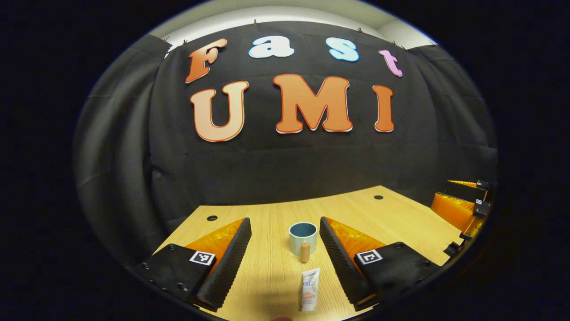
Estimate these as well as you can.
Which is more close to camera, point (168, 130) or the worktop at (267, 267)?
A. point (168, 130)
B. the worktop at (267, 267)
B
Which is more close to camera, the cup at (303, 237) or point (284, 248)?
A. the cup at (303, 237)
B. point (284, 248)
A
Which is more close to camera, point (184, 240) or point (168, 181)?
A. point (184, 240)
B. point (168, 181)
A
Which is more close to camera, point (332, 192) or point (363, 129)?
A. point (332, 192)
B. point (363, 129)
B
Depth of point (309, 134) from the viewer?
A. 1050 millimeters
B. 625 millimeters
B
